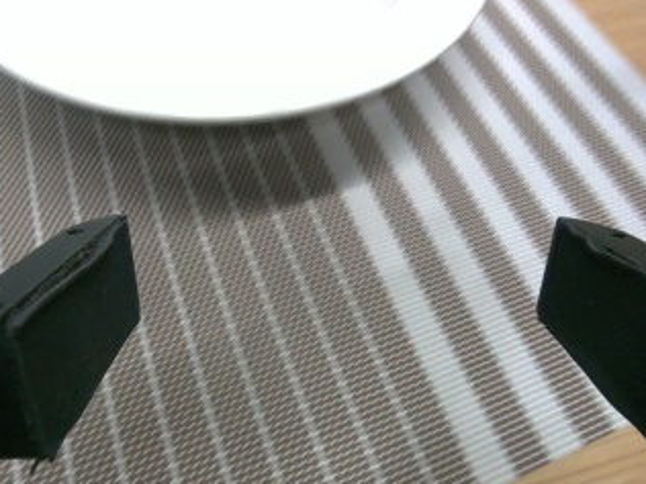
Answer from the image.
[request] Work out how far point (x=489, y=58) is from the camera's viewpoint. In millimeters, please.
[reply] around 196 mm
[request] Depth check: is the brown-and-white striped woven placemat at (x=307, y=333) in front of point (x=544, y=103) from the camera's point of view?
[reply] yes
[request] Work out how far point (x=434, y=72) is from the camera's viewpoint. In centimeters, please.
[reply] around 19.0 cm
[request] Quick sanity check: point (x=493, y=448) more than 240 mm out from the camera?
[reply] no
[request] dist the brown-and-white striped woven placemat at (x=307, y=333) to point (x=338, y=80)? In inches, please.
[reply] around 3.1 in
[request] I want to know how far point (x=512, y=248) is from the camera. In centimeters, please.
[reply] around 15.5 cm
